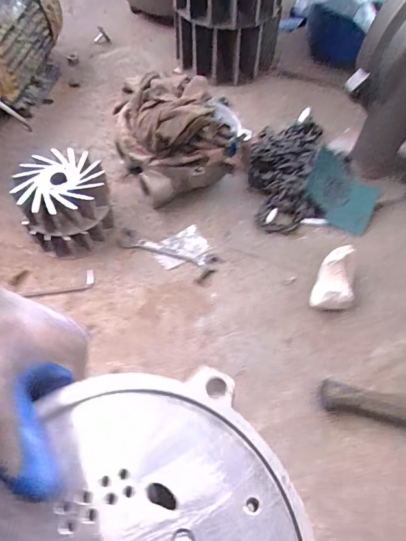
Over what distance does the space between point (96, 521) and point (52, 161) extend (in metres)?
0.539

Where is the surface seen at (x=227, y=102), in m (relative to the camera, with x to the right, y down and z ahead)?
(0.050, -0.339, 0.805)

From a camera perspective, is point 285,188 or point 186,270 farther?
point 285,188

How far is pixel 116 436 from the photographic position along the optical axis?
23.2cm

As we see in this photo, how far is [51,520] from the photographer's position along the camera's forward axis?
0.210 meters

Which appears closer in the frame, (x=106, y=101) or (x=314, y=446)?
(x=314, y=446)

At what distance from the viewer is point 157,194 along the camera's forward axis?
2.252ft

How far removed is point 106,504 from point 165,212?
531mm

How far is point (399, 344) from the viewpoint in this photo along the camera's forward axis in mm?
582

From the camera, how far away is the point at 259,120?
85.9 centimetres

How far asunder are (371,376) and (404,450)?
0.327 ft

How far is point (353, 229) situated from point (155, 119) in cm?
38.1

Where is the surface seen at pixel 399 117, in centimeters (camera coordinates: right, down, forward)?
(32.9, -25.6, 67.1)

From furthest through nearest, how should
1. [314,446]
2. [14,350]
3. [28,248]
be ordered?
1. [28,248]
2. [314,446]
3. [14,350]

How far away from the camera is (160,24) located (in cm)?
96.1

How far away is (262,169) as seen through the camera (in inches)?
29.14

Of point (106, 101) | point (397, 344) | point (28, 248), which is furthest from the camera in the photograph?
point (106, 101)

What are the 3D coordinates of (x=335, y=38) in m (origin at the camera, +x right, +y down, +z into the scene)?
(0.305, -0.533, 0.920)

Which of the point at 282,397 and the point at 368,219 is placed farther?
the point at 368,219

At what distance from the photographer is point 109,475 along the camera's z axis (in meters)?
0.221

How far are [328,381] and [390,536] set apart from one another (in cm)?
18.0

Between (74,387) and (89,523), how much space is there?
2.82 inches

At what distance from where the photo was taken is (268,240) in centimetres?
67.6
